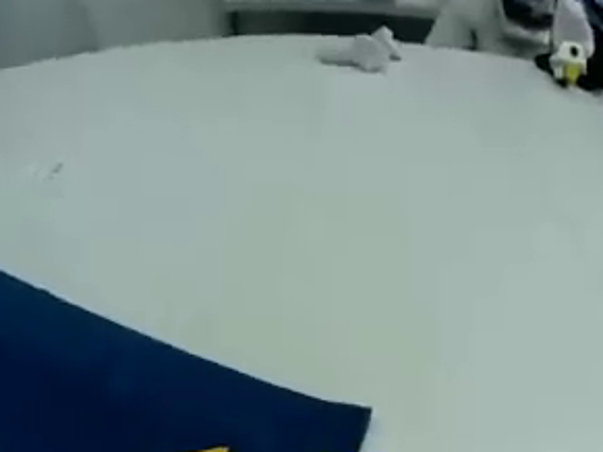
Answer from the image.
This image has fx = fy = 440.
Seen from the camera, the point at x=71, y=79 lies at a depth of 0.701 metres.
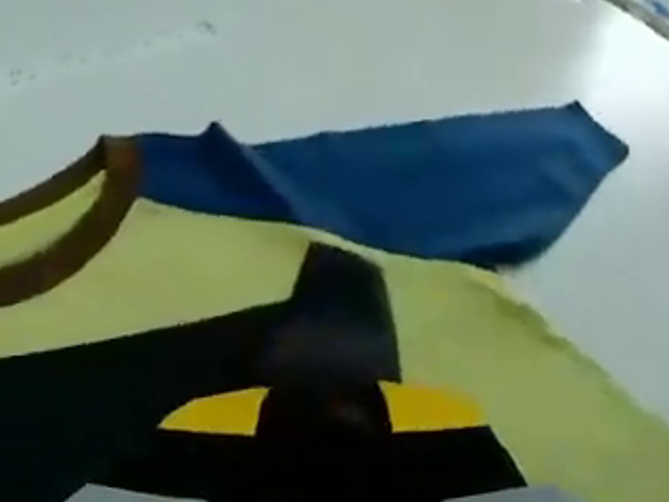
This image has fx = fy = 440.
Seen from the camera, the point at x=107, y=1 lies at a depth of 0.340 metres.
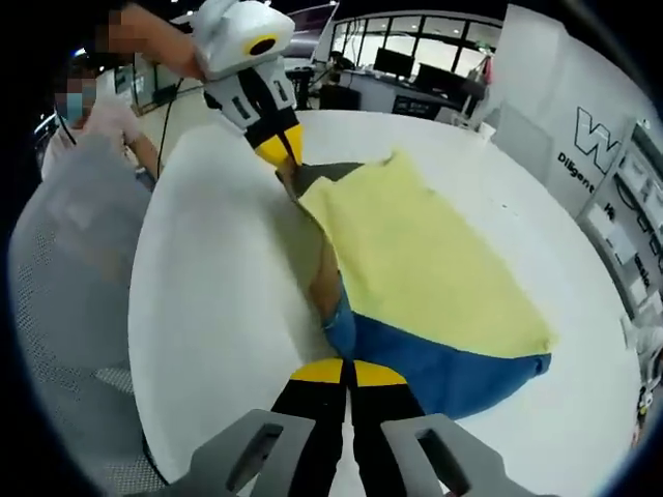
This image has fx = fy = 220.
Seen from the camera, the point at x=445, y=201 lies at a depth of 0.289 metres.
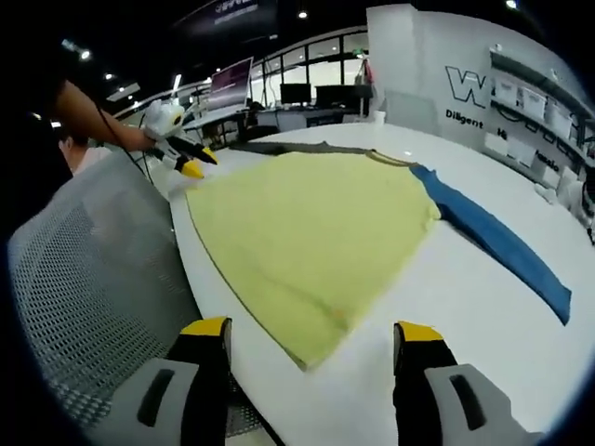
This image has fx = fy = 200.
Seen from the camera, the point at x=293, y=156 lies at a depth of 0.437 metres.
